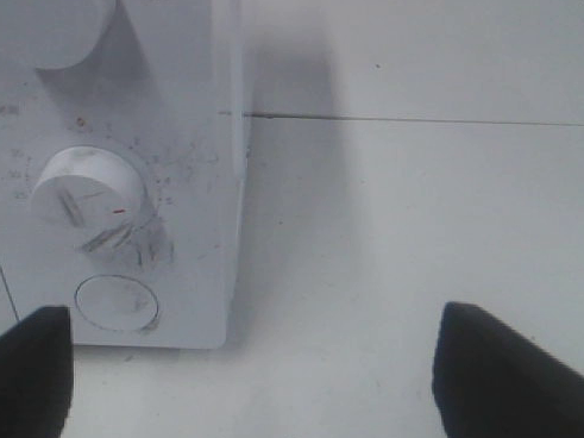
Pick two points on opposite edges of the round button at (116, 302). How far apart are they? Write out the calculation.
True size ≈ 3.5 cm
Edge pixels: (75, 300), (157, 305)
Size in pixels = √((157 − 75)² + (305 − 300)²) = 82 px
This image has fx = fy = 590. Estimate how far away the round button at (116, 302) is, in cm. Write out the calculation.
Depth = focal length × true size ÷ size in pixels = 590 × 3.5 ÷ 82 = 25.2 cm
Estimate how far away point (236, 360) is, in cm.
29.2
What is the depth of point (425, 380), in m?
0.287
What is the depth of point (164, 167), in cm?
21.3
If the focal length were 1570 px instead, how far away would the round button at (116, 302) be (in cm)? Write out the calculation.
Depth = focal length × true size ÷ size in pixels = 1570 × 3.5 ÷ 82 = 67.0 cm
